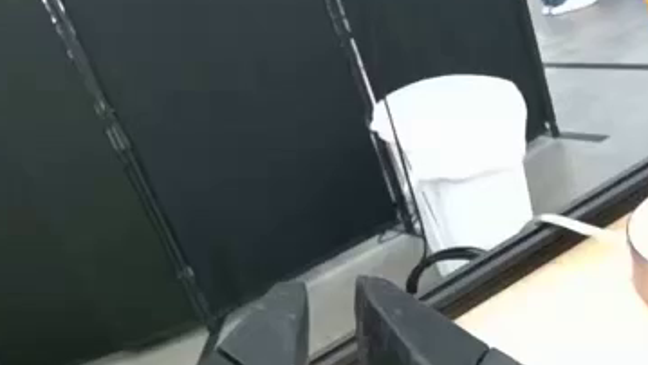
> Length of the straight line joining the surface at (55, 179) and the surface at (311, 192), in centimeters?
That's roughly 83.6 centimeters.
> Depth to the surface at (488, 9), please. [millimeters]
Roughly 2065 millimeters.
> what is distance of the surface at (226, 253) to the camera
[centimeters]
196.6 centimeters.
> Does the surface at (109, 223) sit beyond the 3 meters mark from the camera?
no
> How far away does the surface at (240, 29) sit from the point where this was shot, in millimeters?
Depth: 1815 millimeters.
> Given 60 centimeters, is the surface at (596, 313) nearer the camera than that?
yes
